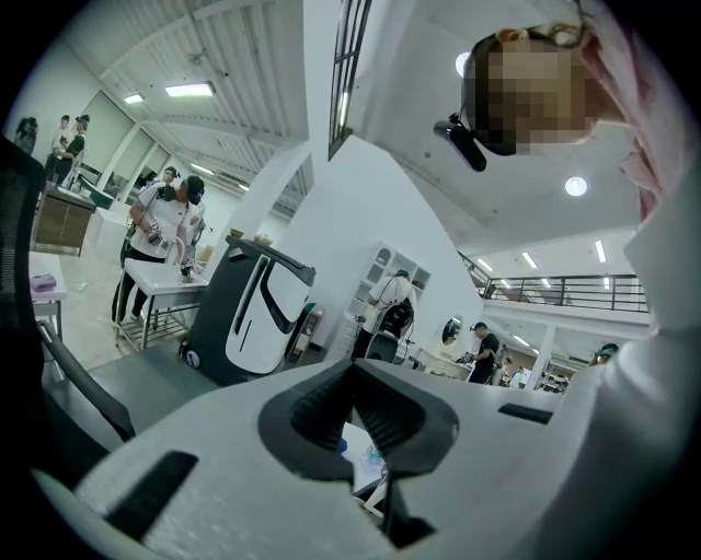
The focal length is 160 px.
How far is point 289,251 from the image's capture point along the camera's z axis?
2.27 meters

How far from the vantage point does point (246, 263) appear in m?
0.95

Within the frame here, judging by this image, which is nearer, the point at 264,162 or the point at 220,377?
the point at 220,377

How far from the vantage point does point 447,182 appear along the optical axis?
4616 mm

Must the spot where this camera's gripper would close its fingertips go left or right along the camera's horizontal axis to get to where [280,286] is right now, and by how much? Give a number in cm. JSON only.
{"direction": "left", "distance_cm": 44.3}

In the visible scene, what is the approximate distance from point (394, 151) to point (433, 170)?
140.2 centimetres

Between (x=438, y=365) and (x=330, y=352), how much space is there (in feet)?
5.54

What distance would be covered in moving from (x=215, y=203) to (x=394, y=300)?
5521 millimetres

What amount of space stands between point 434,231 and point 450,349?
7.123ft

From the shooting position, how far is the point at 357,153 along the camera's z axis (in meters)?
2.46

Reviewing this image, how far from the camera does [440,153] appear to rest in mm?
3788

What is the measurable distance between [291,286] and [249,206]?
997mm

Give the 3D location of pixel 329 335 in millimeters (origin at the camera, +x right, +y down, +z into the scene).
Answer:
(-298, 826, 2289)

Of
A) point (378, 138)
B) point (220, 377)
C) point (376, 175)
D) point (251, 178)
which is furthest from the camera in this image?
point (378, 138)

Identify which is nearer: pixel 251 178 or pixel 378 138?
pixel 251 178

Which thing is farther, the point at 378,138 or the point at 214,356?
the point at 378,138

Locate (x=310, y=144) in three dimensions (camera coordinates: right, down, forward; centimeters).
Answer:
(-45.1, -153.4, 156.6)

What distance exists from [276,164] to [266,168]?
0.11 m

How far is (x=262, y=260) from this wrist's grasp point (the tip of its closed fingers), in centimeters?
103.5

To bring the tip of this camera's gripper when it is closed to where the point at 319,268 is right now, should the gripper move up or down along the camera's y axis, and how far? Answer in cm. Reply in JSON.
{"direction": "up", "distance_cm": 18.8}

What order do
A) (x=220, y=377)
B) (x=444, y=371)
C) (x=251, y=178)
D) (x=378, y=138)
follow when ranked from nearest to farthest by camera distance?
(x=220, y=377)
(x=444, y=371)
(x=251, y=178)
(x=378, y=138)

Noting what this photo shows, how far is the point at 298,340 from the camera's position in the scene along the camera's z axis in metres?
1.64

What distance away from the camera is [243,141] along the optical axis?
6.705 feet

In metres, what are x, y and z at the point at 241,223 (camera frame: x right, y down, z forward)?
(-1.012, -0.510, 1.341)

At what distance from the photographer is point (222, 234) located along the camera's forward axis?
4.284 feet

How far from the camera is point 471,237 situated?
6.13 meters

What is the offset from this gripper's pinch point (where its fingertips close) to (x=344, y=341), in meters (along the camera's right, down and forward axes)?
(-0.069, 0.673, 1.691)
